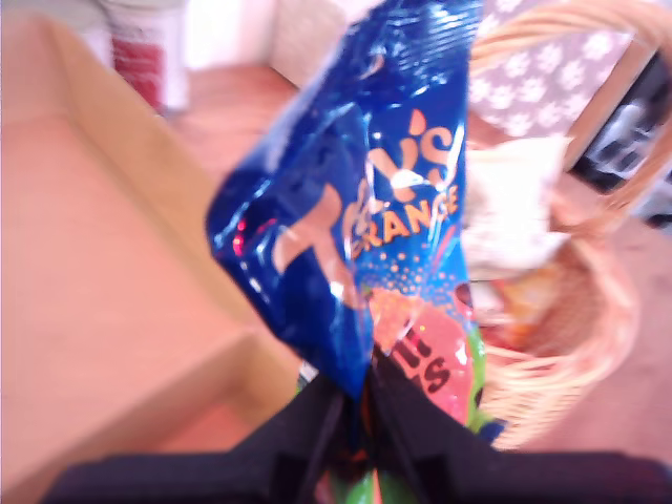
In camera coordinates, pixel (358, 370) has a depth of 104 millimetres.
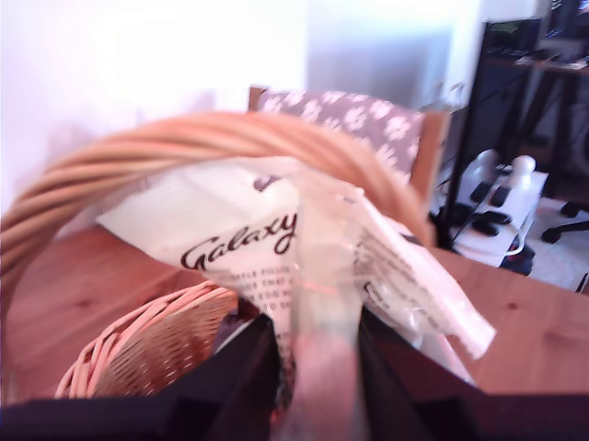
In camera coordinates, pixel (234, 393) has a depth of 80 millimetres.
